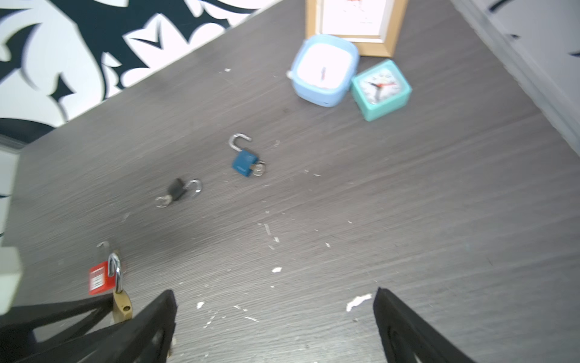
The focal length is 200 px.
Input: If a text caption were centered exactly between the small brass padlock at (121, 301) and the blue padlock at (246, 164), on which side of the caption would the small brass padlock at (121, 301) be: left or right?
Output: left
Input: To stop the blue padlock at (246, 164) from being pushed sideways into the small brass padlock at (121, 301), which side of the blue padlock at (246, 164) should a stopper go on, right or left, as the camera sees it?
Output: left
